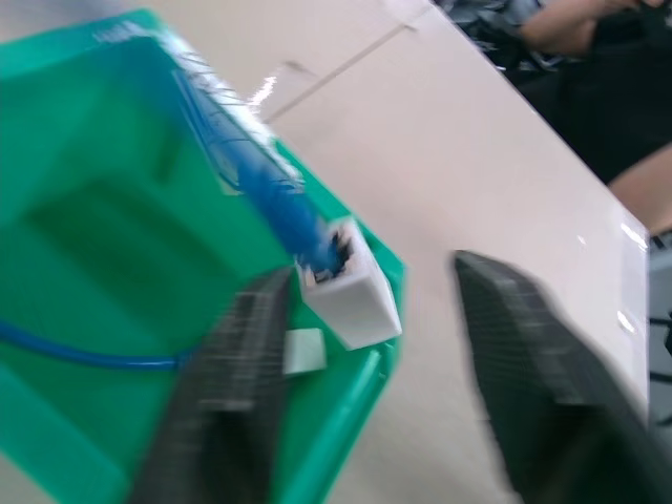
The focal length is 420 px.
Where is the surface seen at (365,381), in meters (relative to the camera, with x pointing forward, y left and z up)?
(0.147, -0.011, -0.046)

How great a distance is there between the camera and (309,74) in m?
0.329

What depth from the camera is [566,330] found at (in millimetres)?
67

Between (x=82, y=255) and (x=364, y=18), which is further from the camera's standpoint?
(x=364, y=18)

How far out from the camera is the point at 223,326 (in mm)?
74

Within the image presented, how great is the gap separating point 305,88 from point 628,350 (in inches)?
15.25

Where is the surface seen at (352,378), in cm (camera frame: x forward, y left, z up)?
(14.6, -0.6, -4.4)

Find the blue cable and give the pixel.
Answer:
[264,179]

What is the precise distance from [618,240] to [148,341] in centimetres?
53.5

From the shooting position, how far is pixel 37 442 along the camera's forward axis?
0.303ft

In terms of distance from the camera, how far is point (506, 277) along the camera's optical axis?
0.257 ft

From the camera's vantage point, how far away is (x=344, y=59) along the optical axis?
36.9 cm

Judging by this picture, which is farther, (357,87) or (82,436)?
(357,87)

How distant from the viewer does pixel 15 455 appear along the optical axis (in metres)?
0.090

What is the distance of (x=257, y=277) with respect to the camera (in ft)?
0.338

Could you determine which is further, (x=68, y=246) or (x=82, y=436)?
(x=68, y=246)

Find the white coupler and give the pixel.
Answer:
(353, 295)

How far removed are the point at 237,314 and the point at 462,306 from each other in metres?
0.049

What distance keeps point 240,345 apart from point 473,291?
4.8 cm
